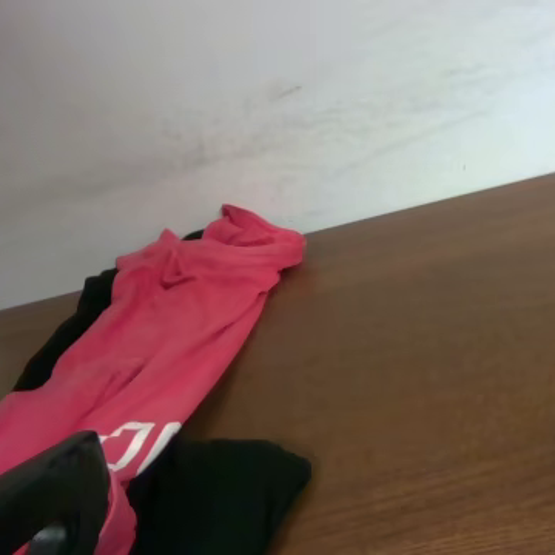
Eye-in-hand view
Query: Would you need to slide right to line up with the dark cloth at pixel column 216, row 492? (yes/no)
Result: no
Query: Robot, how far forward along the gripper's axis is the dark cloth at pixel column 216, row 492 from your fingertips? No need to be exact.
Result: approximately 5 inches
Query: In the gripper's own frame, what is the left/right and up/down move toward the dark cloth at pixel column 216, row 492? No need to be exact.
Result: 3 inches to the left, then 7 inches down
